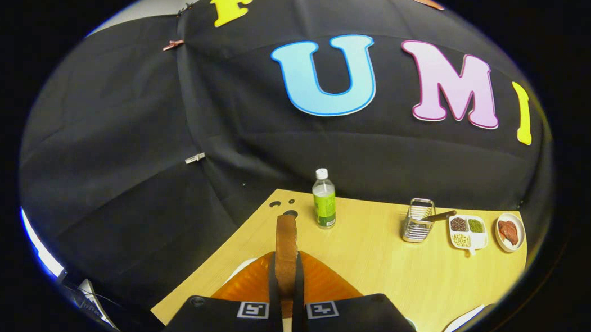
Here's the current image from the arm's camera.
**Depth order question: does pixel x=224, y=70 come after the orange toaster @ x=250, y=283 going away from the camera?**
Yes.

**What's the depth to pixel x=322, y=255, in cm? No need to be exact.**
Maybe 43 cm.

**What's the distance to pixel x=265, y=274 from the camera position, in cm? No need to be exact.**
Maybe 10 cm.

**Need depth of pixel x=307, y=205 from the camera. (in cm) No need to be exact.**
About 67 cm from the camera.

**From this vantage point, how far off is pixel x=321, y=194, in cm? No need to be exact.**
Looks like 49 cm.

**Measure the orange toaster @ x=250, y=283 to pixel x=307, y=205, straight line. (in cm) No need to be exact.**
Looks like 60 cm.

